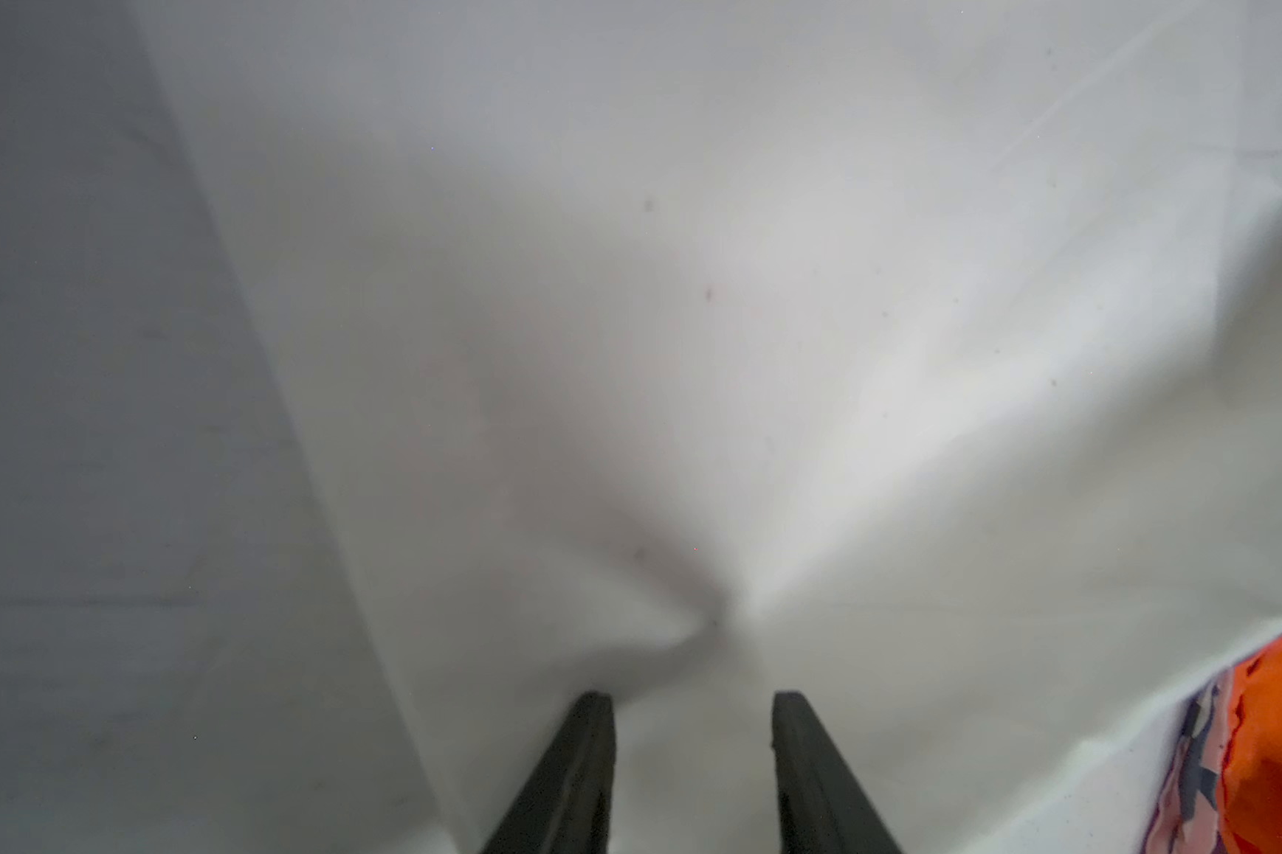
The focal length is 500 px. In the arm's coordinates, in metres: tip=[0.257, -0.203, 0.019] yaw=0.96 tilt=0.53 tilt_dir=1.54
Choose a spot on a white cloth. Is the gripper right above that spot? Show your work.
White cloth: at (799, 355)
Going straight down, the gripper lands at: (677, 684)
Gap right in the image ~ 0.025 m
Gap up in the image ~ 0.063 m
Image right, in the arm's axes = (cos(yaw), sin(yaw)) = (cos(0.96), sin(0.96)) = (0.574, 0.819)
Image up, in the arm's axes = (-sin(yaw), cos(yaw)) = (-0.819, 0.574)
Move = gap right * image right + gap up * image up = 0.025 * (0.574, 0.819) + 0.063 * (-0.819, 0.574) = (-0.037, 0.057) m
Target = tip + move = (0.257, -0.203) + (-0.037, 0.057) = (0.220, -0.146) m
Distance to move = sqrt((-0.037)**2 + 0.057**2) = 0.068 m
Lined up (within 0.02 m)? 0.068 >= 0.02, so no
